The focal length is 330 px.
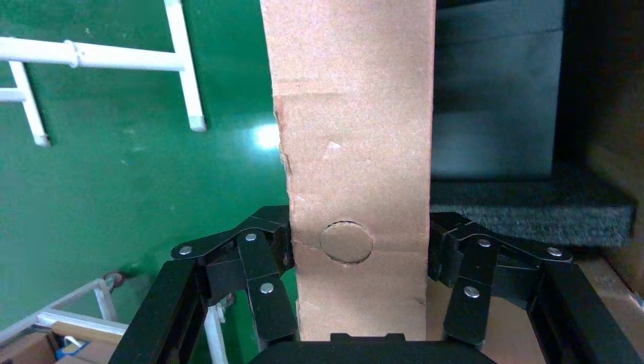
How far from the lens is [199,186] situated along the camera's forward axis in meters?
1.392

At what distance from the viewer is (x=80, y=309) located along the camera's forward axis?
5.755ft

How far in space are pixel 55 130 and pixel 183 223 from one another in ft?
2.644

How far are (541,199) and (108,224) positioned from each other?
74.27 inches

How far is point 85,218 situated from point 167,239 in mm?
542

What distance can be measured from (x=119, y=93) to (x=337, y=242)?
156.5cm

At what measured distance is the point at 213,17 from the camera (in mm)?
1112

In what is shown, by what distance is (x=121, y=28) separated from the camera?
1.251 m

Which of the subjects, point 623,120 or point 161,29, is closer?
point 623,120

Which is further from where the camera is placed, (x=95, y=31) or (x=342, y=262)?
(x=95, y=31)

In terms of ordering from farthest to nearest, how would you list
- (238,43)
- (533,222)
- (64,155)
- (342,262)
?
(64,155), (238,43), (533,222), (342,262)

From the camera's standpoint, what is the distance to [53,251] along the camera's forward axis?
1.938 metres

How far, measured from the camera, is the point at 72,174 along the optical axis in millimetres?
1653

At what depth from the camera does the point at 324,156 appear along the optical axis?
124 millimetres

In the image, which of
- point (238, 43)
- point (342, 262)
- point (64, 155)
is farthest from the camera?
point (64, 155)

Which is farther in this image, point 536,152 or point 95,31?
point 95,31

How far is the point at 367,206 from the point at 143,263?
73.83 inches

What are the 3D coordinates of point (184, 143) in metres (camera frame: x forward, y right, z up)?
(1.341, -0.561, 0.173)

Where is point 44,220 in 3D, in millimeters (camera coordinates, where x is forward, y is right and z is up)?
(1864, -1587, -196)

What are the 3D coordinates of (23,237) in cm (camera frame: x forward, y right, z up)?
(200.3, -183.3, -31.7)

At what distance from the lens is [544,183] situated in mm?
402

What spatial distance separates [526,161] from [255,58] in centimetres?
93.3

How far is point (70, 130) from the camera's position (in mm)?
1557
